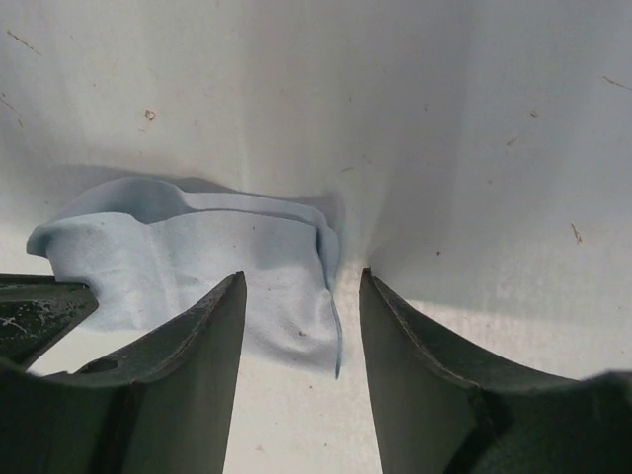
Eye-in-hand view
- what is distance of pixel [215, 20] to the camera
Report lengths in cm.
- 13.1 cm.
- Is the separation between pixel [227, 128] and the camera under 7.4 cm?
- No.
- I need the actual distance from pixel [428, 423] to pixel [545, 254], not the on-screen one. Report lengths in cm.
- 8.1 cm.
